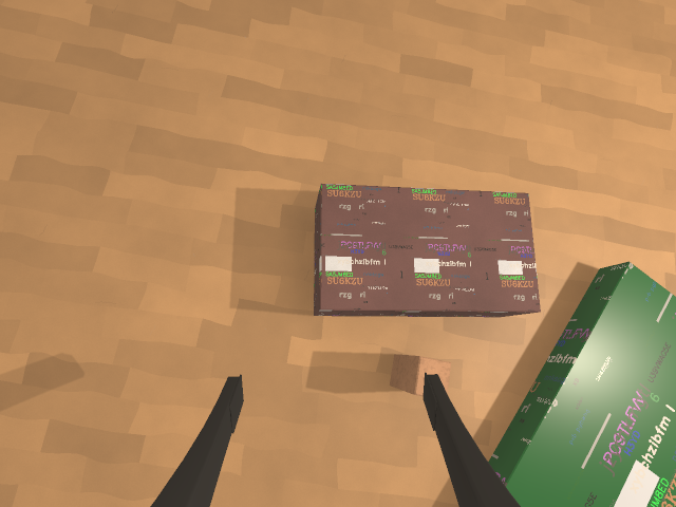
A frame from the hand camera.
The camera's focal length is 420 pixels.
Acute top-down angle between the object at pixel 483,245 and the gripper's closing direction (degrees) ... 0 deg
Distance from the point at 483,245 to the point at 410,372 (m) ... 0.104 m
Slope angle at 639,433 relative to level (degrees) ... 0 deg
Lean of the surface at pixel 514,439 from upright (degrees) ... 0 deg
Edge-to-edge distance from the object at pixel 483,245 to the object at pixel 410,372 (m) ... 0.030 m
